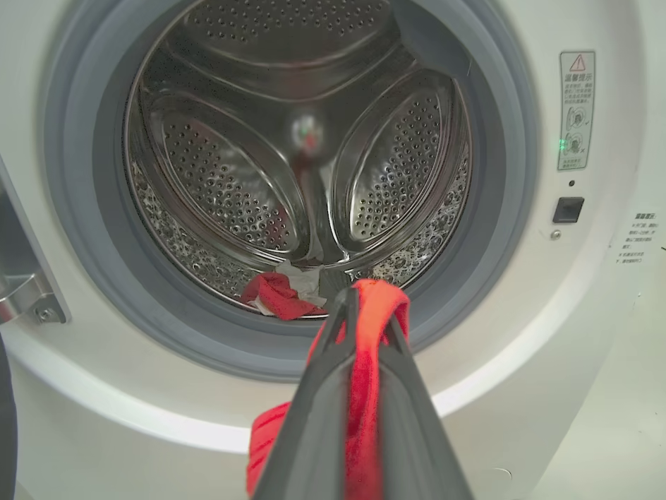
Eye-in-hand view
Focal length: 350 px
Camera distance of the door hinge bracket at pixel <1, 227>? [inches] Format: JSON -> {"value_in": 8.5}
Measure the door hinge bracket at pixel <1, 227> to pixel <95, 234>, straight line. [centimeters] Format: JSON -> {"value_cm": 5.0}
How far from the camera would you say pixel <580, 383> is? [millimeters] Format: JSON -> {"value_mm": 319}
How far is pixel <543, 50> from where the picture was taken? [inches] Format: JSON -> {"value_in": 7.5}
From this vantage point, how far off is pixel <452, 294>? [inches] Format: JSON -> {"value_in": 10.9}
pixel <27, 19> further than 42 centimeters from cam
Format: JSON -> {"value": false}
